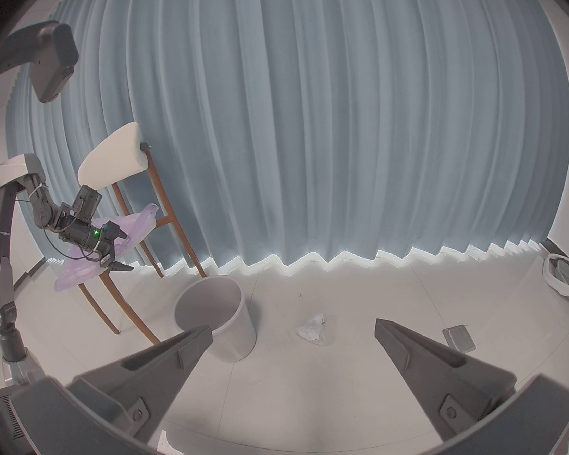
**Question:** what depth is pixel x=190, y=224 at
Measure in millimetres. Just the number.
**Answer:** 898

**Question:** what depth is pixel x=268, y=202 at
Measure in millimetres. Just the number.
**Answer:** 799

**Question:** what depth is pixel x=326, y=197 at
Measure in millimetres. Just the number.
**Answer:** 715

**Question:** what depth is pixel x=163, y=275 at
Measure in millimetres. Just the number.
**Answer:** 959

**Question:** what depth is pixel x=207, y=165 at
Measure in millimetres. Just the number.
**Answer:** 737

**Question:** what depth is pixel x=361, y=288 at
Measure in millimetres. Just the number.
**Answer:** 719

